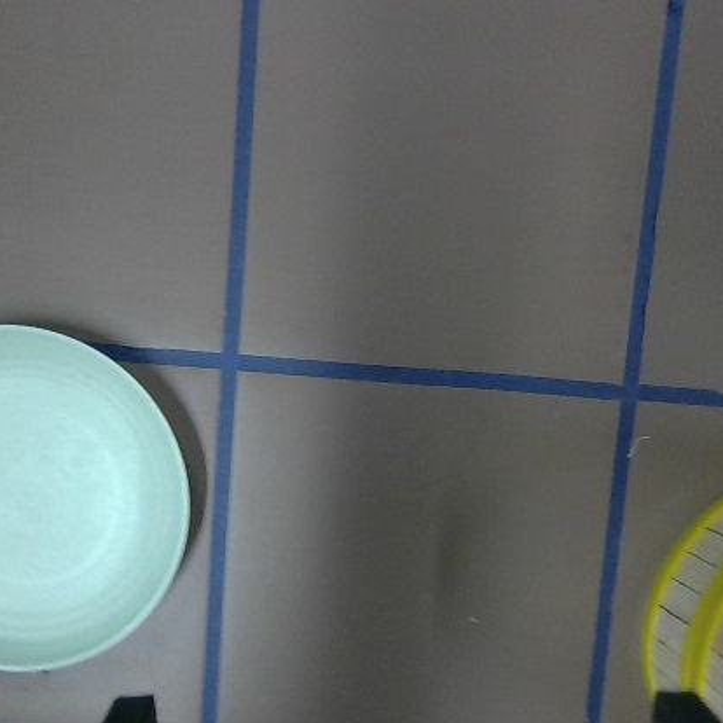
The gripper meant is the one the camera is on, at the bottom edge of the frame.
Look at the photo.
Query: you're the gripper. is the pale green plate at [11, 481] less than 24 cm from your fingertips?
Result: No.
